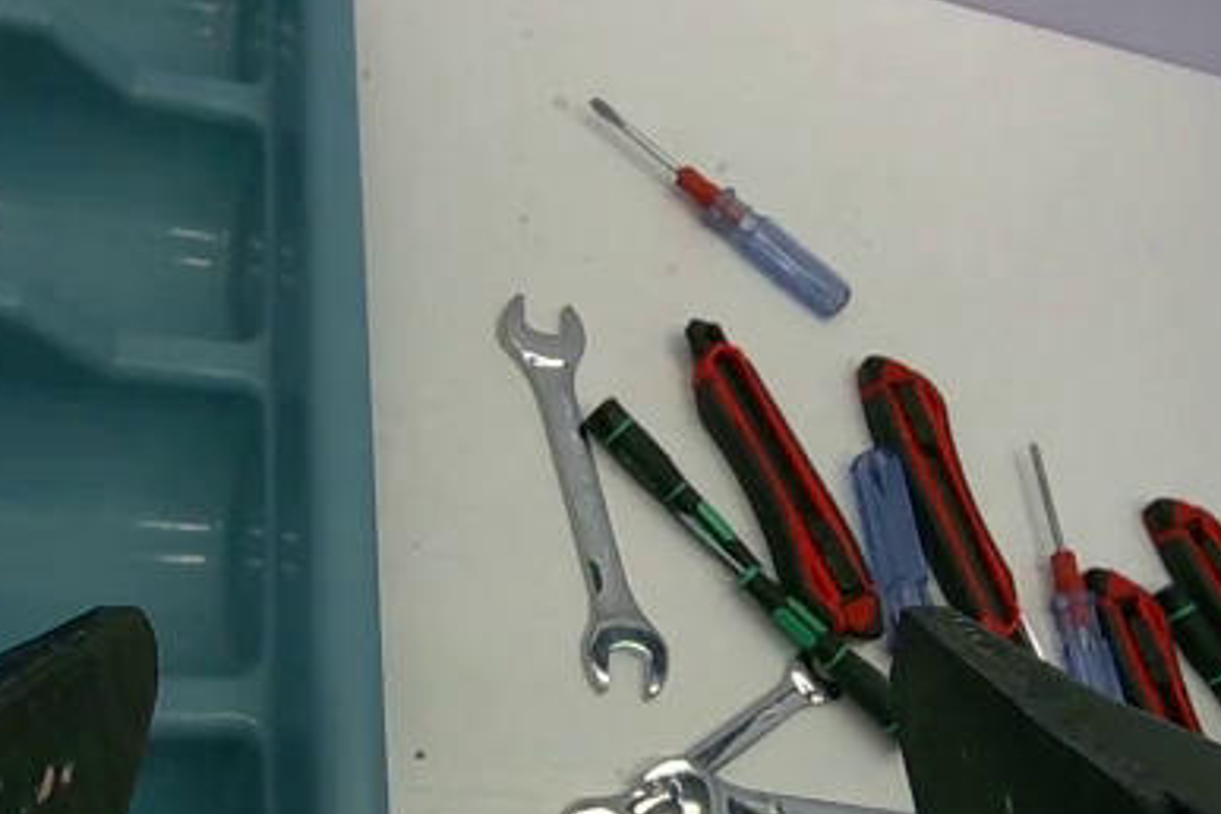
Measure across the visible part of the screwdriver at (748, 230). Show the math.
True size: about 16.1 cm
Endpoints: (590, 100), (843, 309)
Size in the image = sqrt((843 - 590)^2 + (309 - 100)^2) = 328 px
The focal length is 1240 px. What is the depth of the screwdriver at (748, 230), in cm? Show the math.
Distance from the camera = focal length * true size / size in the image = 1240 * 16.1 / 328 = 60.9 cm
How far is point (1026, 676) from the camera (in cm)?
11.5
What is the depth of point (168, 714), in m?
0.352
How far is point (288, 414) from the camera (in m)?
0.391
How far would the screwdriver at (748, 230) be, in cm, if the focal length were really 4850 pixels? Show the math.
Distance from the camera = focal length * true size / size in the image = 4850 * 16.1 / 328 = 238.1 cm
